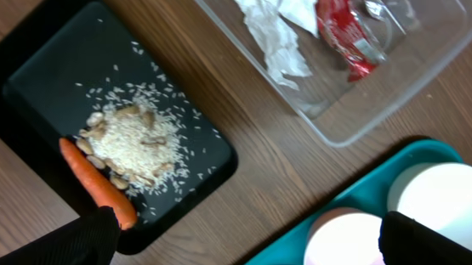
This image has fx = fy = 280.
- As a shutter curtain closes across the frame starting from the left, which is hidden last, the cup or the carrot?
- the cup
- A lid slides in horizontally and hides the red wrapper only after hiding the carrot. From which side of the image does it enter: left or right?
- left
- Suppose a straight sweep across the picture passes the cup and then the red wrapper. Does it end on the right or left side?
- left
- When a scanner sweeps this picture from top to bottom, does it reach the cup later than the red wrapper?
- yes
